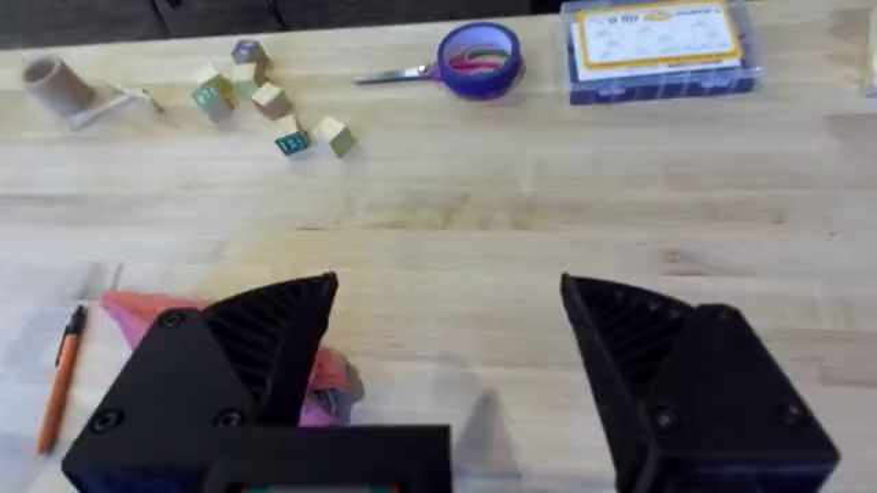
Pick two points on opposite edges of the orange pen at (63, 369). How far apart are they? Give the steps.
Real size ≈ 14.3 cm
Opposite edges: (43, 452), (79, 305)
Size in the image = √((79 - 43)² + (452 - 305)²) = 151 px
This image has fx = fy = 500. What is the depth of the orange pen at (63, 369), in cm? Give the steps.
Distance from the camera = focal length × real size / size in the image = 500 × 14.3 / 151 = 47.4 cm
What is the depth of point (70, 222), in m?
0.597
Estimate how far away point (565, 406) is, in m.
0.413
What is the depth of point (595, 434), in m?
0.400
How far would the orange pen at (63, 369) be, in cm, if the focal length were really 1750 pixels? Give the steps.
Distance from the camera = focal length × real size / size in the image = 1750 × 14.3 / 151 = 165.7 cm
